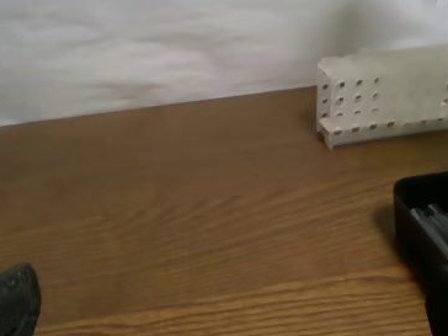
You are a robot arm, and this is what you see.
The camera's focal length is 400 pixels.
Could you work out how far sideways the hand needs to shift to line up with the rack at pixel x=395, y=96?
[A] 18.2cm left
[B] 18.2cm right
Answer: B
Approach-axis distance from fingertips to the rack at pixel x=395, y=96, please.
[A] 37.5cm
[B] 18.7cm
Answer: A
